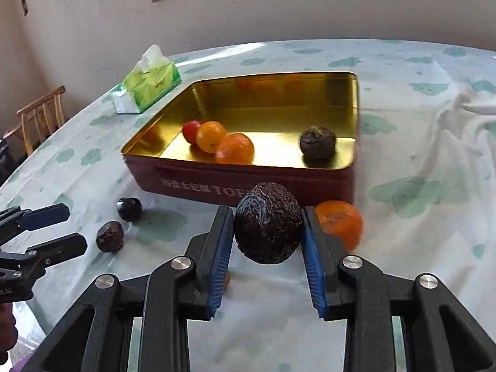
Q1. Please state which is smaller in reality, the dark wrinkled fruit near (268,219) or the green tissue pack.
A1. the dark wrinkled fruit

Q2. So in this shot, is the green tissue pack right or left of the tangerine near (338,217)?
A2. left

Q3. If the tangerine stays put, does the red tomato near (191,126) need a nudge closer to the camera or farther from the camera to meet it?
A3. closer

